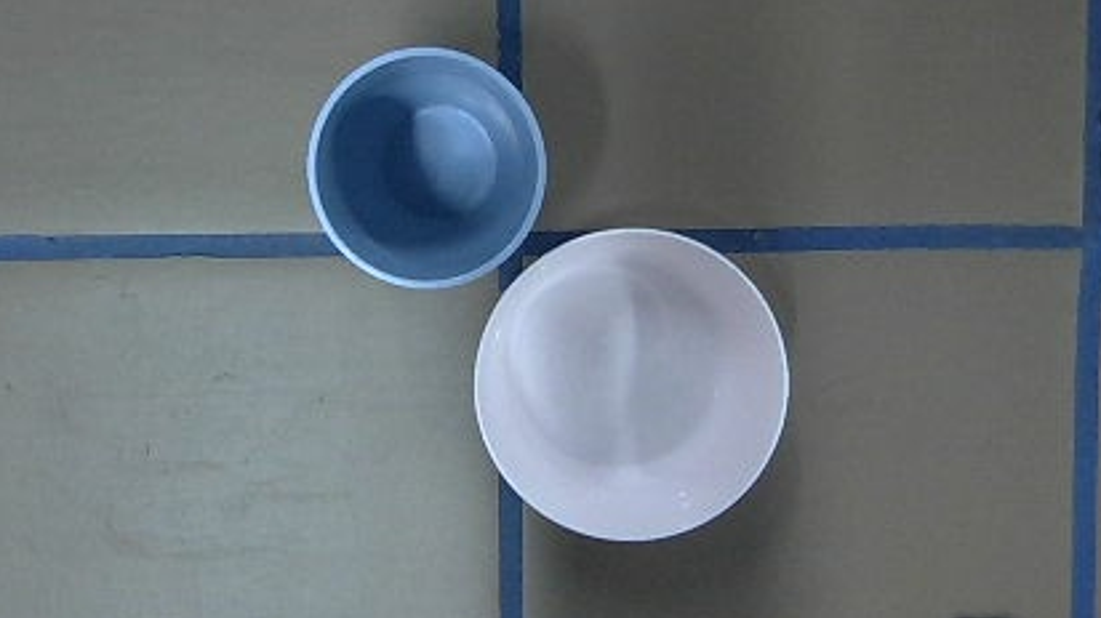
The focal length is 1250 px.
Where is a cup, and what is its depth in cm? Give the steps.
Pixel: (425, 171)
Opposite edges: (426, 49), (426, 286)
Size in the image = 286 − 49 = 237 px
True size ≈ 8.9 cm
Distance from the camera = focal length × true size / size in the image = 1250 × 8.9 / 237 = 46.9 cm
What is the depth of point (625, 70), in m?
0.508
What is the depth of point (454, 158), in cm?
51.1
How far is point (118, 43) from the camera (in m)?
0.507
